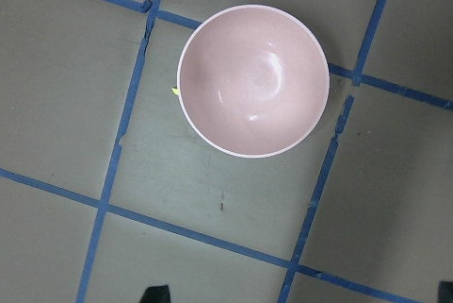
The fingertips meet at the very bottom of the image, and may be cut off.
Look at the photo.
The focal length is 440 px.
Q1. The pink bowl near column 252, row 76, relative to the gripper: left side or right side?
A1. left

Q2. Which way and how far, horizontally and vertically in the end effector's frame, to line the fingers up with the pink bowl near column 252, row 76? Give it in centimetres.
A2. 2.9 centimetres left, 9.2 centimetres up

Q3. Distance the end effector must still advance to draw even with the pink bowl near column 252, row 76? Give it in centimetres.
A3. 35.0 centimetres

